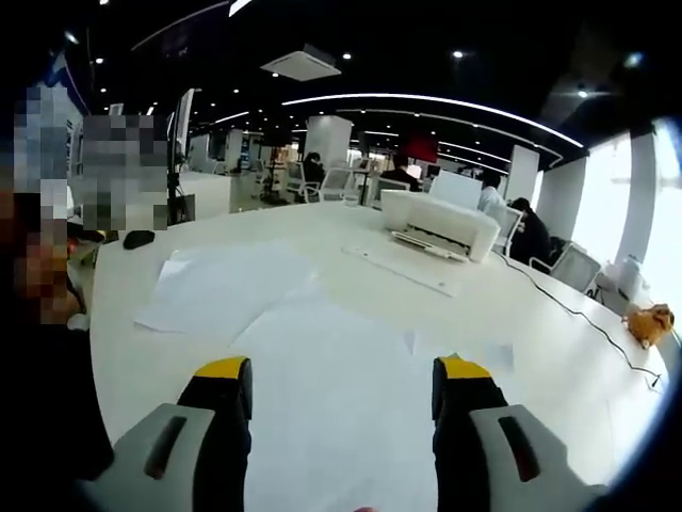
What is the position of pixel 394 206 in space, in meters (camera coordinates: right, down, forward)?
(0.183, -0.183, 0.744)

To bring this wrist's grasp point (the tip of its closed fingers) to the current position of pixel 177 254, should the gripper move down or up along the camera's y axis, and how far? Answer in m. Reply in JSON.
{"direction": "up", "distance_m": 0.066}

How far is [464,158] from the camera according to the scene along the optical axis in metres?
4.820

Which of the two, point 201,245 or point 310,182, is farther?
point 310,182

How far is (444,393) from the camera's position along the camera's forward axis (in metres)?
0.074

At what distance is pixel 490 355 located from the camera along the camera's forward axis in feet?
0.859

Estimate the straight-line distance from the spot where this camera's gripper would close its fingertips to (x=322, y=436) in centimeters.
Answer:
10.7

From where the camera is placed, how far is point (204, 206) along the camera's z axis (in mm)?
1729

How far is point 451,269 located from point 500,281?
0.170 m

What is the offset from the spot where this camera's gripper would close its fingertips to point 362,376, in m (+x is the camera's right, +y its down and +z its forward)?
(0.012, 0.074, 0.097)

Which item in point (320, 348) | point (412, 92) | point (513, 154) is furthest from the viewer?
point (513, 154)

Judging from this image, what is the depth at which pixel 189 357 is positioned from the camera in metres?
0.195

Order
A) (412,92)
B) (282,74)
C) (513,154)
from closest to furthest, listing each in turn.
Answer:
(282,74), (412,92), (513,154)

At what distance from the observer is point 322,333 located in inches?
11.09

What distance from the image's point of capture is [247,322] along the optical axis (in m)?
0.274

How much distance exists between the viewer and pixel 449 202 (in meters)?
0.838

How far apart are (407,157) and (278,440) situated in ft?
10.291

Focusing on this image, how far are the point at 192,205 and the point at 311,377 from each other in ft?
6.617

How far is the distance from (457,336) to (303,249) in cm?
38.1

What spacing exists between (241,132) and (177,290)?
5.695m

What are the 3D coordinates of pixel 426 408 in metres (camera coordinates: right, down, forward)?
(0.090, 0.157, 0.187)

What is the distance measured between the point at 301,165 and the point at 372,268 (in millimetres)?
3400

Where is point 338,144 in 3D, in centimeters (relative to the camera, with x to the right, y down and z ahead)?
(-8.9, -304.1, 539.4)

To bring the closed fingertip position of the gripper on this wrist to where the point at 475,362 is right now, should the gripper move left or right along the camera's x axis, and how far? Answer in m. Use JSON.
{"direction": "right", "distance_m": 0.177}

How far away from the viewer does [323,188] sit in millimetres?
2812

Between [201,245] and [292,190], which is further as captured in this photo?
[292,190]

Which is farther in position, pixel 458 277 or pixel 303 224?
pixel 303 224
